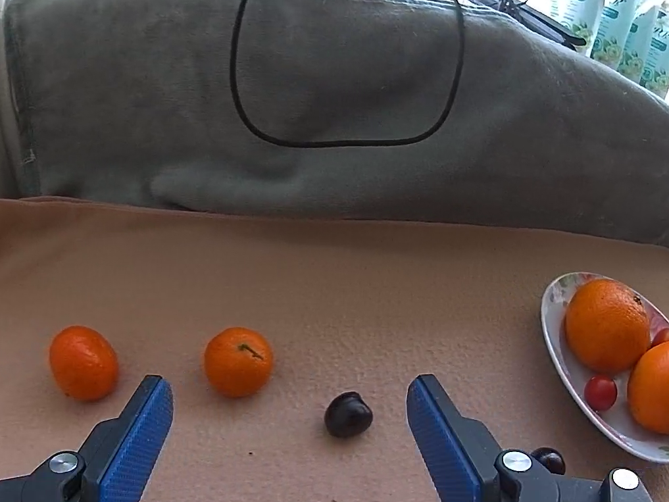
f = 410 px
the grey blanket/the floral plate farther from lens:
grey blanket
the dark cherry span across (cm):
2.5
the dark cherry depth (cm):
19.4
straight-line distance the grey blanket at (x=364, y=100) to the dark cherry at (x=348, y=414) (cm):
20.3
